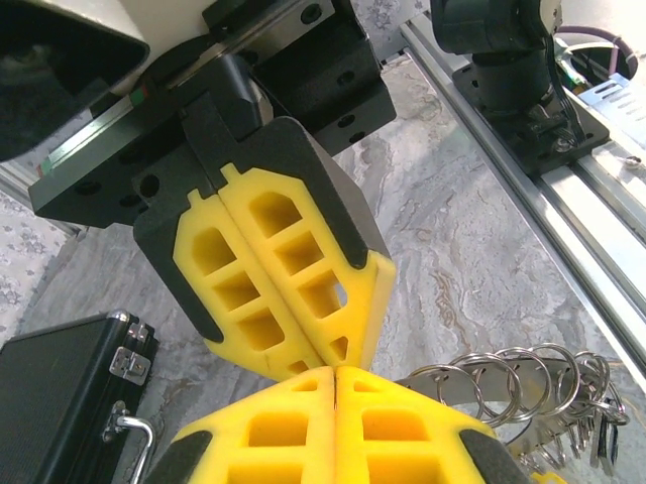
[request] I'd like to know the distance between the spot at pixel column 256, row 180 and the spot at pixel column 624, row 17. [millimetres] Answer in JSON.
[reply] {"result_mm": 491}
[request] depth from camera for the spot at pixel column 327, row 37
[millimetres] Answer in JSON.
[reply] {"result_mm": 112}
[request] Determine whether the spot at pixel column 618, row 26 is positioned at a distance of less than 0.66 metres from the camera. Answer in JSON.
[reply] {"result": true}
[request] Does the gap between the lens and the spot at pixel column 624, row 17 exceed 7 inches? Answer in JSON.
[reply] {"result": true}
